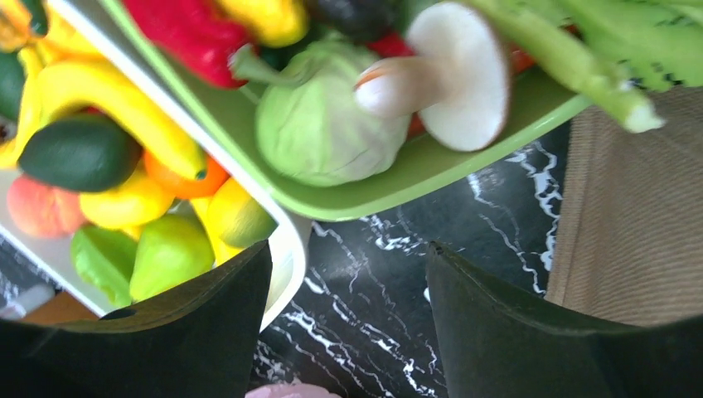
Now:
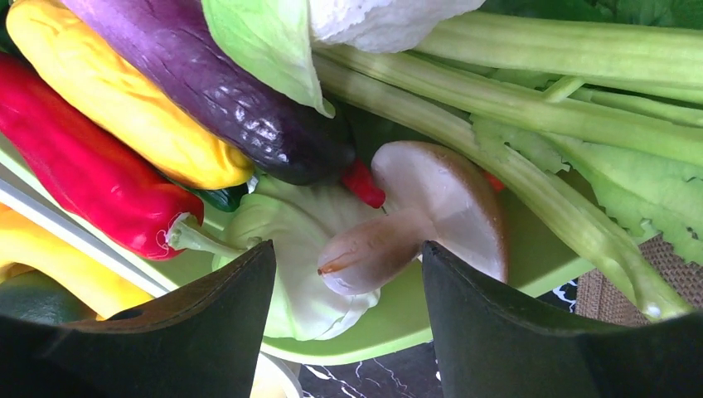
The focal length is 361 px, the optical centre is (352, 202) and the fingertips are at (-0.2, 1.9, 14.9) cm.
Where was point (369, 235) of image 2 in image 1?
[401, 61]
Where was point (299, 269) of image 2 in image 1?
[338, 97]
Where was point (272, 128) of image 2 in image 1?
out of view
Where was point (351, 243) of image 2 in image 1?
[389, 65]
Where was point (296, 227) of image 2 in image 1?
[339, 68]
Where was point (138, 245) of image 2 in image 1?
[205, 62]
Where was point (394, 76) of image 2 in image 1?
out of view
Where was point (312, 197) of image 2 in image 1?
[354, 53]
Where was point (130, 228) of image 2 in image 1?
[203, 44]
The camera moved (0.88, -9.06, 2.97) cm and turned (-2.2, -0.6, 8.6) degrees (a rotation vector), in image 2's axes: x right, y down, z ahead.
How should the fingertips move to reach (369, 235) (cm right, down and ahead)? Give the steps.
In image 1: (401, 61)
Lens distortion: small
With the camera's turn undone = (401, 61) rotated by (2.2, 0.6, -8.6) degrees = (383, 38)
Parallax in y = 38 − 235 = -197 px
Pixels from centre = 38 − 202 = -164 px
Depth = (focal length × move down − pixels from centre × move ahead) ÷ parallax = (361 × (-9.06) − (-164) × 2.97) ÷ (-197) = (-3270.66 − (-487.08)) ÷ (-197) = -2783.58 ÷ (-197) = 14.1 cm
Right of the camera = (x − centre x) × depth ÷ focal length = (369 − 352) × 14.1 ÷ 361 = 0.7 cm
Down from the camera = (y − centre y) × depth ÷ focal length = (235 − 202) × 14.1 ÷ 361 = 1.3 cm
Offset = (right, down, depth) − fingertips = (0.7, 1.3, 14.1) − (-0.2, 1.9, 14.9) = (0.9, -0.6, -0.8) cm
Between the fingers? maybe
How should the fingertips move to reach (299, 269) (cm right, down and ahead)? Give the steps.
In image 1: (338, 97)
Lens distortion: small
With the camera's turn undone = (338, 97) rotated by (2.2, 0.6, -8.6) degrees = (325, 85)
Parallax in y = 85 − 269 = -184 px
Pixels from centre = 85 − 202 = -117 px
Depth = (focal length × move down − pixels from centre × move ahead) ÷ parallax = (361 × (-9.06) − (-117) × 2.97) ÷ (-184) = (-3270.66 − (-347.49)) ÷ (-184) = -2923.17 ÷ (-184) = 15.9 cm
Right of the camera = (x − centre x) × depth ÷ focal length = (299 − 352) × 15.9 ÷ 361 = -2.3 cm
Down from the camera = (y − centre y) × depth ÷ focal length = (269 − 202) × 15.9 ÷ 361 = 3.0 cm
Offset = (right, down, depth) − fingertips = (-2.3, 3.0, 15.9) − (-0.2, 1.9, 14.9) = (-2.1, 1.1, 1.0) cm
Between the fingers? maybe
